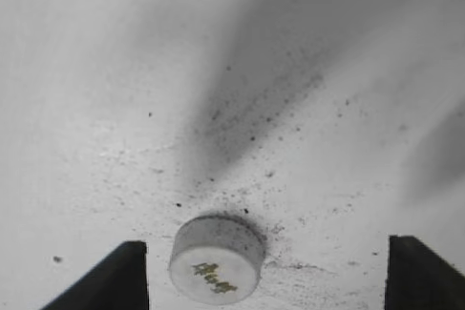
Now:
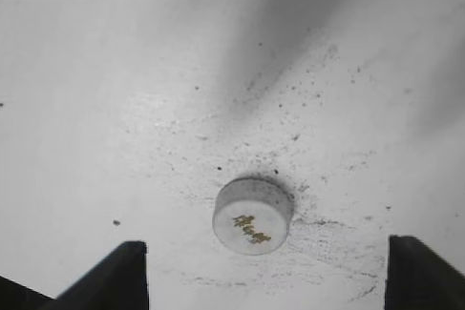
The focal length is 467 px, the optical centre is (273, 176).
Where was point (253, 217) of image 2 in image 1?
[217, 266]
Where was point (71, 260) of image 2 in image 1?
[5, 297]
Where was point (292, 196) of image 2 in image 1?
[264, 237]
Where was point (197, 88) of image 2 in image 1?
[150, 115]
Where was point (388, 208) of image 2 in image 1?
[374, 254]
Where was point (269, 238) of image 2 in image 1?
[236, 288]
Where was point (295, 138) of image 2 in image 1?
[269, 175]
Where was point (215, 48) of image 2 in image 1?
[172, 68]
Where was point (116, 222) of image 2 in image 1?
[56, 259]
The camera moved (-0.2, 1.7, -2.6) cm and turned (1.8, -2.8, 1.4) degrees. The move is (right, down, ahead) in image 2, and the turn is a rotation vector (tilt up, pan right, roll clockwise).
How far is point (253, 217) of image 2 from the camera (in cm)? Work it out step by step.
Match in image 1: (217, 266)
Lens distortion: small
Corrected for the turn = (217, 266) rotated by (-1.8, 2.8, -1.4) degrees = (242, 282)
Disparity in y = 282 − 217 = 65 px
Pixels from centre = 282 − 176 = 106 px
Depth = (focal length × move down − pixels from centre × move ahead) ÷ disparity = (467 × 1.7 − 106 × (-2.6)) ÷ 65 = (793.9 − (-275.6)) ÷ 65 = 1069.5 ÷ 65 = 16.5 cm
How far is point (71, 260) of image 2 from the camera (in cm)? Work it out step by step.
Match in image 1: (5, 297)
Lens distortion: small
Corrected for the turn = (5, 297) rotated by (-1.8, 2.8, -1.4) degrees = (35, 316)
Disparity in y = 316 − 260 = 56 px
Pixels from centre = 316 − 176 = 140 px
Depth = (focal length × move down − pixels from centre × move ahead) ÷ disparity = (467 × 1.7 − 140 × (-2.6)) ÷ 56 = (793.9 − (-364)) ÷ 56 = 1157.9 ÷ 56 = 20.7 cm
